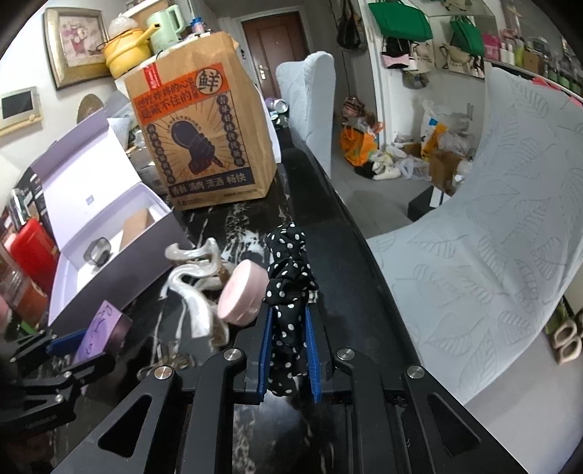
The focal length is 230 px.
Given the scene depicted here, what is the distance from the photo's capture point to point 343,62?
2.277 meters

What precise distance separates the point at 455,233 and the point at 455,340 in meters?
0.291

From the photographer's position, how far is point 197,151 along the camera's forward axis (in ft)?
0.889

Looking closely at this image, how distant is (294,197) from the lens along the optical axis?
0.301m

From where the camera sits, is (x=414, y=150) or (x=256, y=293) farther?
(x=414, y=150)

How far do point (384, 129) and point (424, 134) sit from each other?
0.347 m

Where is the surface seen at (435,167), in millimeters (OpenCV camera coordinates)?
(1040, -514, 1377)

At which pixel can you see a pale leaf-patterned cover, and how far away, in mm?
(480, 255), 421 mm

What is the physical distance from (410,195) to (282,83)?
1.134m

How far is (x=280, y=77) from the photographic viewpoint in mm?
712

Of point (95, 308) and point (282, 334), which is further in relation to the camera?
point (95, 308)

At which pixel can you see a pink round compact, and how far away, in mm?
(241, 296), 147 mm

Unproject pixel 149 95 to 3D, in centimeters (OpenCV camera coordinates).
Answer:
(-18.2, -18.7, 21.4)

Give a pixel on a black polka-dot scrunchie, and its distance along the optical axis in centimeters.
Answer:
(290, 270), 12.5 centimeters

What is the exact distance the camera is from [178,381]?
61mm

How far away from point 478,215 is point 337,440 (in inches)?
23.56

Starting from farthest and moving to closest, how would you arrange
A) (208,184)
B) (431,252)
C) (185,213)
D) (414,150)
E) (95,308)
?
(414,150) → (431,252) → (185,213) → (208,184) → (95,308)

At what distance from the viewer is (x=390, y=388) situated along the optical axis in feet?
0.193

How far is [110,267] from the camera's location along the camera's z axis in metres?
0.191

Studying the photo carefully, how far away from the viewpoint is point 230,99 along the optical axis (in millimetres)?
226
